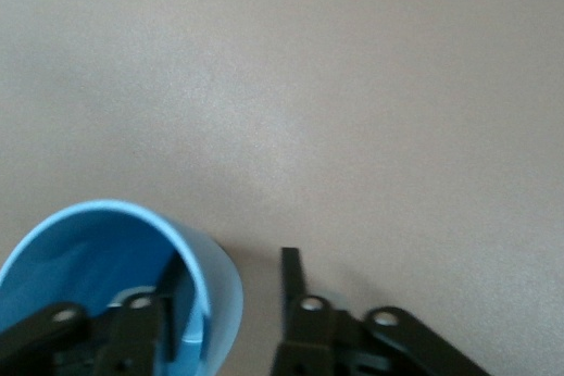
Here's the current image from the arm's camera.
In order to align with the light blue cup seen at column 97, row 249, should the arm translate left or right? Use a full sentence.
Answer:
In this image, the light blue cup seen at column 97, row 249 sits on the gripper's left.
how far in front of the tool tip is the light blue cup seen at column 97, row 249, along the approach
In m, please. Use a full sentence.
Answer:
For the fingertips to be even with the light blue cup seen at column 97, row 249, the arm must advance 0.011 m.
